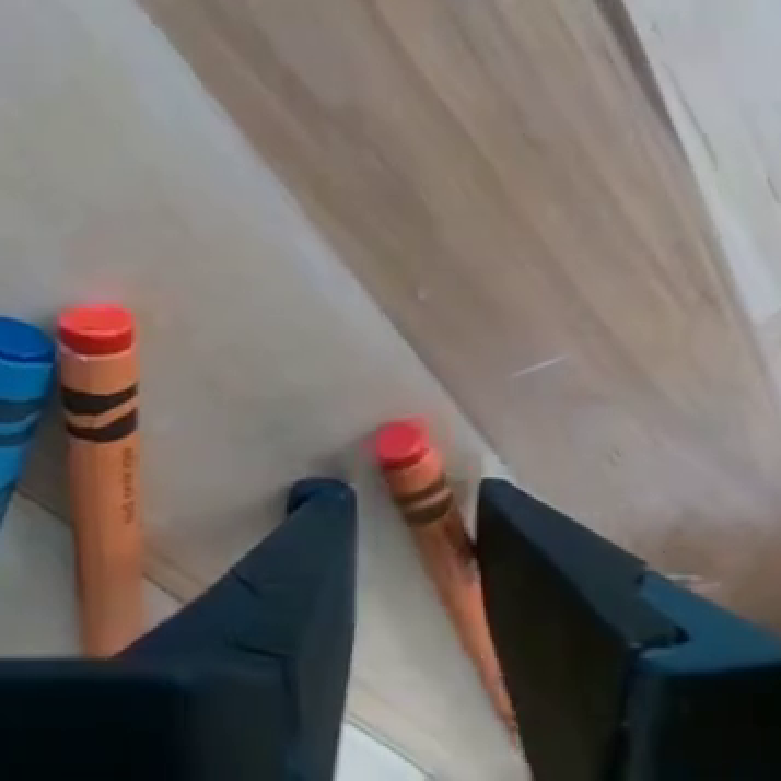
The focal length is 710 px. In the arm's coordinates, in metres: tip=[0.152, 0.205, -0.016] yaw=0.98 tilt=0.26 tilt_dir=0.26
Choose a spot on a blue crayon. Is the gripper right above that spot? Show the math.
Blue crayon: pixel (7, 366)
Going straight down, the gripper lands at: (424, 508)
Error right in the picture ≈ -0.051 m
Error up in the picture ≈ 0.035 m
Picture right, in the arm's axes = (cos(yaw), sin(yaw)) = (cos(0.98), sin(0.98)) = (0.557, 0.830)
Picture up, in the arm's axes = (-sin(yaw), cos(yaw)) = (-0.830, 0.557)
Move = error right × picture right + error up × picture up = -0.051 × (0.557, 0.830) + 0.035 × (-0.830, 0.557) = (-0.057, -0.023) m
New position = tip + move = (0.152, 0.205) + (-0.057, -0.023) = (0.095, 0.182) m
Distance to move = √((-0.057)² + (-0.023)²) = 0.061 m
Lined up (within 0.02 m)? 0.061 ≥ 0.02, so no
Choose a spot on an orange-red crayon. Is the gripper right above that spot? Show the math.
Orange-red crayon: pixel (95, 333)
Going straight down, the gripper lands at: (424, 508)
Error right in the picture ≈ -0.042 m
Error up in the picture ≈ 0.037 m
Picture right, in the arm's axes = (cos(yaw), sin(yaw)) = (cos(0.98), sin(0.98)) = (0.557, 0.830)
Picture up, in the arm's axes = (-sin(yaw), cos(yaw)) = (-0.830, 0.557)
Move = error right × picture right + error up × picture up = -0.042 × (0.557, 0.830) + 0.037 × (-0.830, 0.557) = (-0.054, -0.014) m
New position = tip + move = (0.152, 0.205) + (-0.054, -0.014) = (0.098, 0.191) m
Distance to move = √((-0.054)² + (-0.014)²) = 0.056 m
Lined up (within 0.02 m)? 0.056 ≥ 0.02, so no
